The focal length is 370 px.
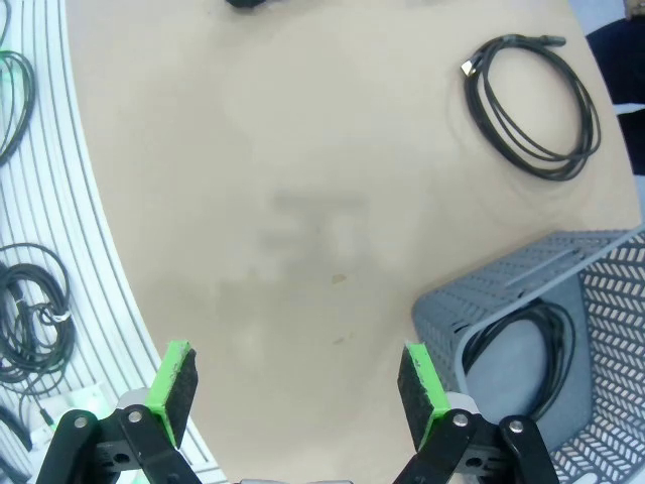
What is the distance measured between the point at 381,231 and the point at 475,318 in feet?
0.425

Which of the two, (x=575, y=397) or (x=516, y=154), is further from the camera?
(x=575, y=397)

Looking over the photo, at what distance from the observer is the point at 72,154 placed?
0.432 metres

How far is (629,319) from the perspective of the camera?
0.273m

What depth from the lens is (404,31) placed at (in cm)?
31.1

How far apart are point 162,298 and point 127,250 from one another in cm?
5.7

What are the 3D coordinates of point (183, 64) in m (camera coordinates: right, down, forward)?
(-0.133, -0.178, 0.301)

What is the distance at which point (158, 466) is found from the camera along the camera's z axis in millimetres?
70

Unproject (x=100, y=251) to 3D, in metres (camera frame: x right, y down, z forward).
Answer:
(-0.311, 0.001, 0.447)

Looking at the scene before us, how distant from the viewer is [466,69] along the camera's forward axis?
305 millimetres

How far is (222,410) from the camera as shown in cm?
33.2

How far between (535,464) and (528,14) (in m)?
0.454

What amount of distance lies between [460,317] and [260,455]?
25.1 cm

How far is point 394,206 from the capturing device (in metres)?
0.326

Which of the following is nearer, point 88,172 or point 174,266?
point 174,266

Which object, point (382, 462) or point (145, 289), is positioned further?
point (382, 462)

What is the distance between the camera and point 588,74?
32.7 cm

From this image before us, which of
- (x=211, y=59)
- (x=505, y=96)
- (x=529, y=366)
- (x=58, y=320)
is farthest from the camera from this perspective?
(x=58, y=320)

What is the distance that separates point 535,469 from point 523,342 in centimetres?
32.6

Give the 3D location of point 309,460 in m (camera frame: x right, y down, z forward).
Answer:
(-0.014, 0.220, 0.342)

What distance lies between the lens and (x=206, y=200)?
31.5 cm

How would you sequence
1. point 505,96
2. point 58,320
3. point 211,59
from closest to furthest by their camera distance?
point 211,59 → point 505,96 → point 58,320

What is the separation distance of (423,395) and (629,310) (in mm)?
325
